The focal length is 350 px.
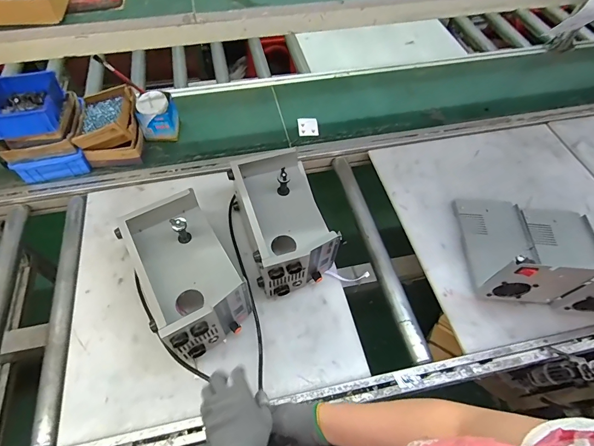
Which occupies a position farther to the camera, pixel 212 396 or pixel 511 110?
pixel 511 110

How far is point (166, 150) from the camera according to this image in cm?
100.5

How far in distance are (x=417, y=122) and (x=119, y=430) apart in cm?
110.2

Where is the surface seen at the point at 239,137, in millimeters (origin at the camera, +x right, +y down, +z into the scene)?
(-178, -262, 1060)

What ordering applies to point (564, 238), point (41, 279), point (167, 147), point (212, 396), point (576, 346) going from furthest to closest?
point (41, 279) → point (167, 147) → point (564, 238) → point (576, 346) → point (212, 396)

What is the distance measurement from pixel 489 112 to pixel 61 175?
1.318 m

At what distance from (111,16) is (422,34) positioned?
3.741ft

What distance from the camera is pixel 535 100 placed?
4.017 feet

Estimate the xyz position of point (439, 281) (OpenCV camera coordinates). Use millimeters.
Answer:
(326, 136, 820)

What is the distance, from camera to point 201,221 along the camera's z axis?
2.518 feet

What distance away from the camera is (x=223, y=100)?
3.710ft

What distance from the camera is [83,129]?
2.986 feet

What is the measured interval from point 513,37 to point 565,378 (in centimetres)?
141.6

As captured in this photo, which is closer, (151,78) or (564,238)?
(564,238)

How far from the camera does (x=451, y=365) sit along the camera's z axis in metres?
0.712

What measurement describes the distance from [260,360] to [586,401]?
39.13 inches

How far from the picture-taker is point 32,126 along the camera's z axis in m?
0.797

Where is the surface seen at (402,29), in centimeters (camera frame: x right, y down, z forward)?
(39.2, -72.4, 132.5)

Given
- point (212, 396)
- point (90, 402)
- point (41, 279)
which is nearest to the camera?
point (212, 396)

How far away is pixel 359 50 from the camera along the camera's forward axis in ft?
4.447

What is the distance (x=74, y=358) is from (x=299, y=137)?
2.613 ft

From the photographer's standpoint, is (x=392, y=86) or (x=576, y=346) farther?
(x=392, y=86)

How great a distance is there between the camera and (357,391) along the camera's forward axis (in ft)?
2.263
